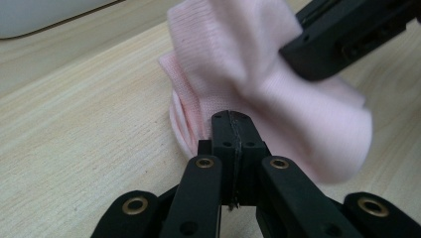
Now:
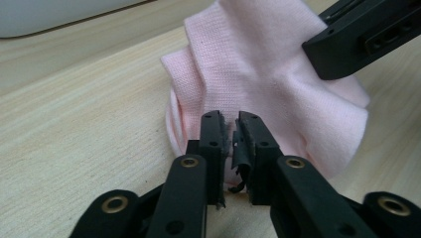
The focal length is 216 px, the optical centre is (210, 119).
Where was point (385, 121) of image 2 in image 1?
[393, 101]
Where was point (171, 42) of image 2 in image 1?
[167, 32]
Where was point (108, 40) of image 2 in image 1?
[105, 34]
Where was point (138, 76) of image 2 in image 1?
[136, 69]
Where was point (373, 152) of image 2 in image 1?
[380, 133]
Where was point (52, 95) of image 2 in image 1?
[52, 92]
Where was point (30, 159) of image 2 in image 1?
[35, 154]
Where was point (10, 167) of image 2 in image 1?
[17, 162]
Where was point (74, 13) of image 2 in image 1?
[70, 9]
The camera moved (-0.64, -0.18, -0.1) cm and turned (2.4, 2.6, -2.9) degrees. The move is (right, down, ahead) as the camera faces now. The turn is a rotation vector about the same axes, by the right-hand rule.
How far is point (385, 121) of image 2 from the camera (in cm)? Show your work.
Match in image 1: (393, 101)
Lens distortion: small
With the camera's turn undone = (393, 101) rotated by (-2.4, -2.6, 2.9) degrees = (377, 119)
Parallax in x = 377 - 385 = -8 px, too small to triangulate
Depth by eye ≈ 15.0 cm
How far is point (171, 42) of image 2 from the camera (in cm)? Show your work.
Match in image 1: (167, 32)
Lens distortion: small
With the camera's turn undone = (167, 32) rotated by (-2.4, -2.6, 2.9) degrees = (162, 39)
Parallax in x = 162 - 171 = -9 px, too small to triangulate
Depth by eye ≈ 16.4 cm
